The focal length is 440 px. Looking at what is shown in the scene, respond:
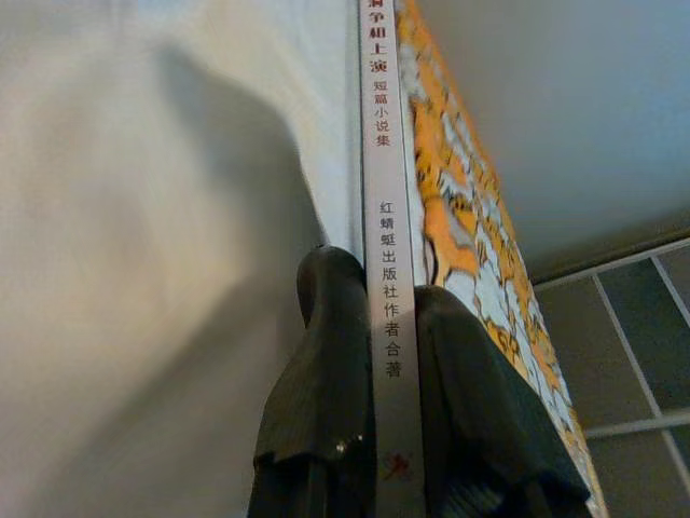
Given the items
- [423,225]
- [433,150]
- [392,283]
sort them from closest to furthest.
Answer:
[392,283] < [423,225] < [433,150]

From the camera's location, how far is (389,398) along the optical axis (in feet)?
0.240

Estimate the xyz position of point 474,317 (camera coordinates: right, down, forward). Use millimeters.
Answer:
(22, 10, 76)

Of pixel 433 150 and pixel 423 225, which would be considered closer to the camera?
pixel 423 225

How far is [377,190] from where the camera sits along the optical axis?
9.3 cm

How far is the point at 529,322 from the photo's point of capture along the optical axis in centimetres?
89.1

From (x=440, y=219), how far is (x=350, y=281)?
52.3cm

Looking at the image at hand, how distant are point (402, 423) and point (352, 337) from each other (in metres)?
0.017

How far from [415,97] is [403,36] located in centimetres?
17.7

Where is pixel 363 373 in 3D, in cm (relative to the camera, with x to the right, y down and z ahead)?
(0.2, 1.7, 6.4)

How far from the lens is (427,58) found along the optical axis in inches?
36.67

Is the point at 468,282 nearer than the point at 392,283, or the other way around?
the point at 392,283

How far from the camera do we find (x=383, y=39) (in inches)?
4.40

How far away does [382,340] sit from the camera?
78 mm

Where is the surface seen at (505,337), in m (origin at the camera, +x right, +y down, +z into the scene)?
(0.234, 0.115, 0.654)

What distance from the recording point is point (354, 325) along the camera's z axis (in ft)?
0.236

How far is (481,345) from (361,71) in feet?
0.241

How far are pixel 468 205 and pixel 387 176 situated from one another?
28.57 inches

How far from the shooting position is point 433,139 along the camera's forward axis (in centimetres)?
73.0

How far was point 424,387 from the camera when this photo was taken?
0.227ft

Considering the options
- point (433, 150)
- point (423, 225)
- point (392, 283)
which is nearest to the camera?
point (392, 283)

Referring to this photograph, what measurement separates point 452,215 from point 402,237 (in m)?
0.587

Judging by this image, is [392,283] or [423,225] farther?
[423,225]
